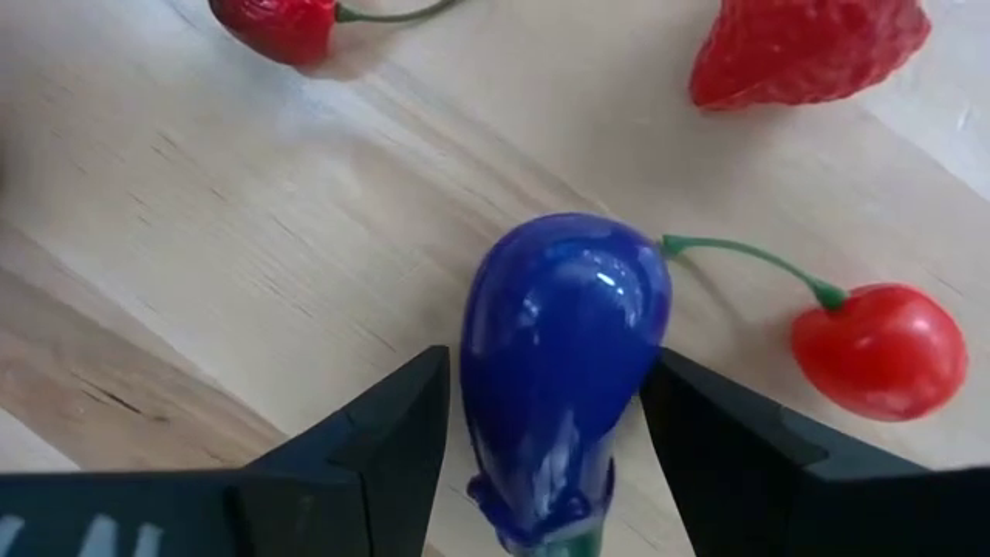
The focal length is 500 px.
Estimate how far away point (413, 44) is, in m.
0.11
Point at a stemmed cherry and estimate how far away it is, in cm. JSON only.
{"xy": [874, 348], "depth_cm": 8.5}
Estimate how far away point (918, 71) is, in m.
0.10
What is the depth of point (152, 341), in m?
0.12
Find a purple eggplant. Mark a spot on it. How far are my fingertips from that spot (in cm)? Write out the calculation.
Where the fingertips would meet: at (551, 366), depth ≈ 10.9 cm
Purple eggplant: at (563, 364), depth ≈ 8.9 cm
Ahead = object depth − fingertip depth = 8.9 − 10.9 = -2.0 cm
Right of the fingertips ≈ 0.0 cm
Down from the fingertips ≈ -0.4 cm
Distance = √(ahead² + right² + down²) = √((-2.0)² + 0.0² + (-0.4)²) = 2.0 cm
